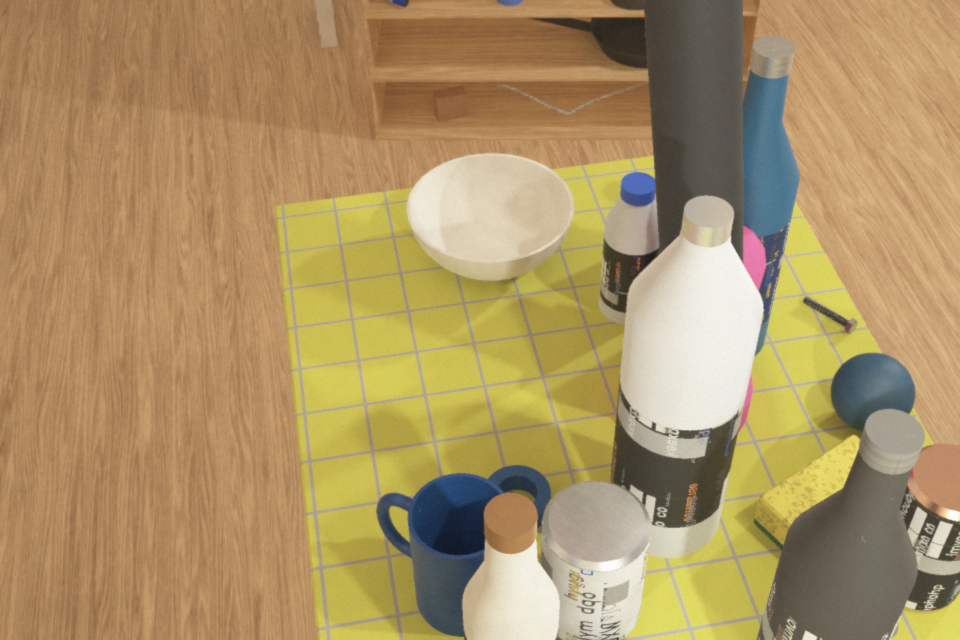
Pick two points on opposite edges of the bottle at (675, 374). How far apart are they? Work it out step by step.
Real span ≈ 8.5 cm
Endpoints: (621, 363), (746, 389)
Span in the image = √((746 − 621)² + (389 − 363)²) = 128 px
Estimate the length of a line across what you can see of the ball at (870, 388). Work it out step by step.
Real span ≈ 6.5 cm
Endpoints: (832, 403), (909, 374)
Span in the image = √((909 − 832)² + (403 − 374)²) = 82 px
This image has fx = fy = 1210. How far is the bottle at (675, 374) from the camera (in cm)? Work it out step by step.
Distance = focal length × real span ÷ span in the image = 1210 × 8.5 ÷ 128 = 80.4 cm
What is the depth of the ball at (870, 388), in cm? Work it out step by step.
Distance = focal length × real span ÷ span in the image = 1210 × 6.5 ÷ 82 = 95.9 cm
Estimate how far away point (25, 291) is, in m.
2.39
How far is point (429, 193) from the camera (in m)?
1.17
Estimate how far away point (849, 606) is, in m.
0.68
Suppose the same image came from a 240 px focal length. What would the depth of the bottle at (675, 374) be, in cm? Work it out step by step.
Distance = focal length × real span ÷ span in the image = 240 × 8.5 ÷ 128 = 15.9 cm
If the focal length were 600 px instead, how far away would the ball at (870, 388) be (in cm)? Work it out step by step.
Distance = focal length × real span ÷ span in the image = 600 × 6.5 ÷ 82 = 47.6 cm
